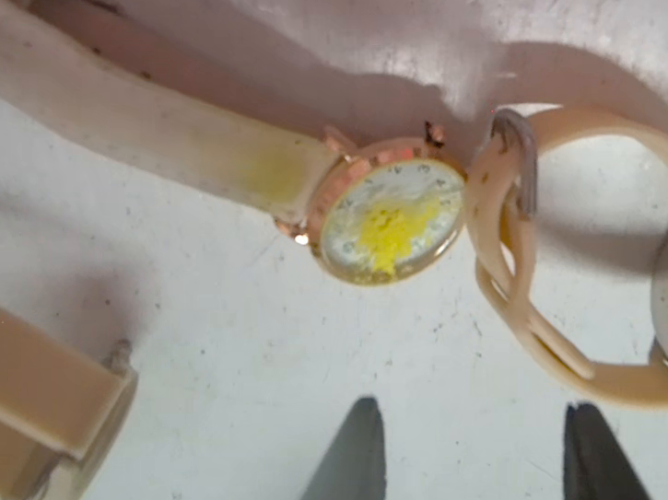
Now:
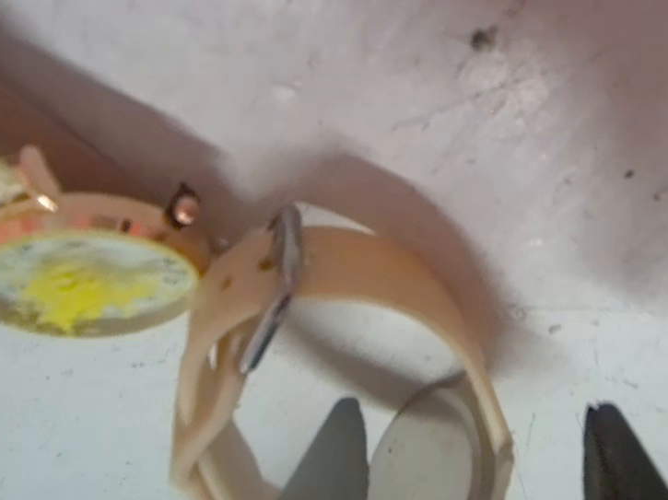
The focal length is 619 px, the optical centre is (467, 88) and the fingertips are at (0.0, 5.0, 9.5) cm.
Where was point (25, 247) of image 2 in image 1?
[348, 203]
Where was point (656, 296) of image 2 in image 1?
out of view
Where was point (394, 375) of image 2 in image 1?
[635, 237]
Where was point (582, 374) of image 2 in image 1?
out of view
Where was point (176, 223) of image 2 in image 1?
[436, 143]
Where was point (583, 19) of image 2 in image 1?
out of view
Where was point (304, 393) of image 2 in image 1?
[571, 291]
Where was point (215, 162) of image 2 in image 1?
[440, 98]
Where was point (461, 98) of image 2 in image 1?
out of view
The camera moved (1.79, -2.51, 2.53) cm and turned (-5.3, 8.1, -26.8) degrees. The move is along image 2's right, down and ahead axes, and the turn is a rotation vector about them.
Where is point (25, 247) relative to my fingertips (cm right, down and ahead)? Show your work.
Match in image 1: (348, 203)
Lens distortion: small
With the camera's turn undone = (348, 203) rotated by (5.3, -8.1, 26.8) degrees = (231, 62)
Disparity in x = 231 - 25 = 206 px
Pixels from centre = 231 - 467 = -236 px
Depth = (focal length * move right - pixels from centre * move ahead) / disparity = (619 * 1.79 - (-236) * 2.53) / 206 = (1108.01 - (-597.08)) / 206 = 1705.09 / 206 = 8.3 cm
Right of the camera: about -6.0 cm
Down from the camera: about 2.0 cm
From the fingertips = (right, down, depth) - fingertips = (-6.0, 2.0, 8.3) - (0.0, 5.0, 9.5) = (-6.0, -3.0, -1.2) cm
If I closed now, would that point be between the fingertips? no
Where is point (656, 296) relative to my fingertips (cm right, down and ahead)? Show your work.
Match in image 1: out of view, so can't triangulate
Depth: about 10.7 cm
Right of the camera: about 3.3 cm
Down from the camera: about 3.4 cm
From the fingertips = (right, down, depth) - fingertips = (3.3, 3.4, 10.7) - (0.0, 5.0, 9.5) = (3.3, -1.6, 1.2) cm
If I closed now, would that point be between the fingertips? no
